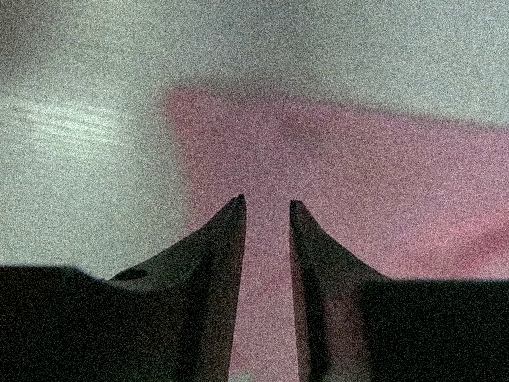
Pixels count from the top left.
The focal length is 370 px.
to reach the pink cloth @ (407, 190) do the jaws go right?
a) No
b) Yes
b
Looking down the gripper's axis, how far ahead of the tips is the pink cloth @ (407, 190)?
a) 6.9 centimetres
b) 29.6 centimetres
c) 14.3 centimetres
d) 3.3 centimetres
a
